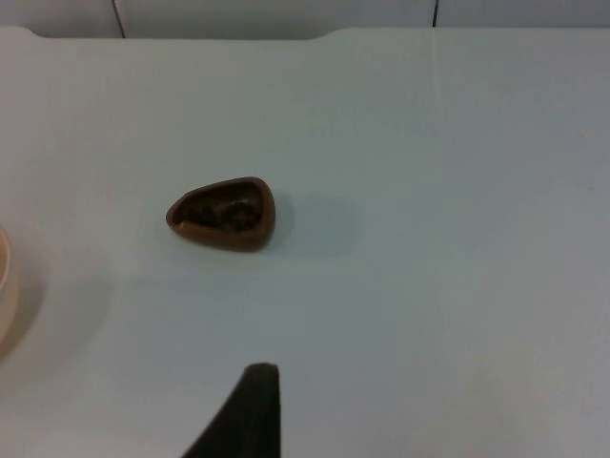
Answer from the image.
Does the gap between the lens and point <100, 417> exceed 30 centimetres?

yep

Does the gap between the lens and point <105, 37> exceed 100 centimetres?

nope

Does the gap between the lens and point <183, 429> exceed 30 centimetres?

yep

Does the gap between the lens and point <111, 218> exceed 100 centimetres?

nope

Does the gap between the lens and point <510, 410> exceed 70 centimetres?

nope

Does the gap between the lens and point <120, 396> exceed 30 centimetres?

yep

